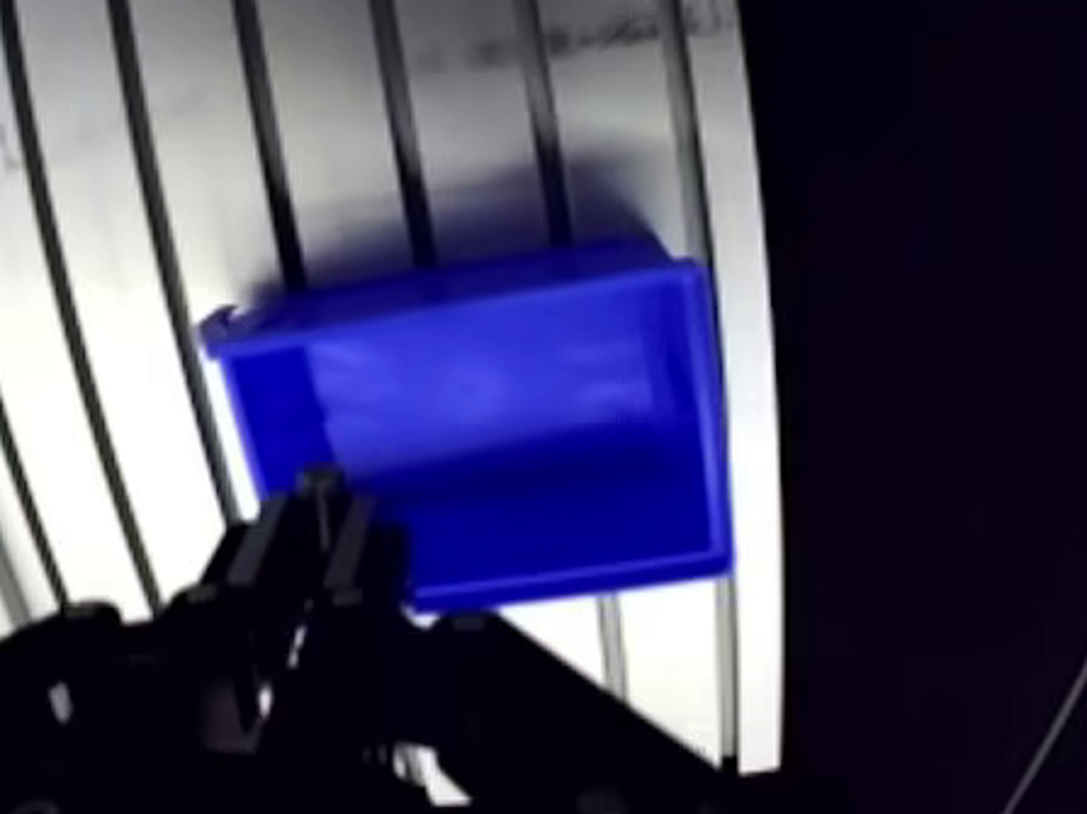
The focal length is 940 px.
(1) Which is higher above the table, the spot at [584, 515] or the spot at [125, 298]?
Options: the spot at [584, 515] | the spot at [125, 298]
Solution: the spot at [584, 515]
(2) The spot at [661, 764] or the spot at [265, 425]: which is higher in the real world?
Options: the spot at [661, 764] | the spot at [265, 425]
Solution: the spot at [661, 764]
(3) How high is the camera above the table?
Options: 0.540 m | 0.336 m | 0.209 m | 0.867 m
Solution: 0.336 m
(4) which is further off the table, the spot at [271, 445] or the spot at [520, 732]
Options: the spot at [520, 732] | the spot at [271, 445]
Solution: the spot at [520, 732]
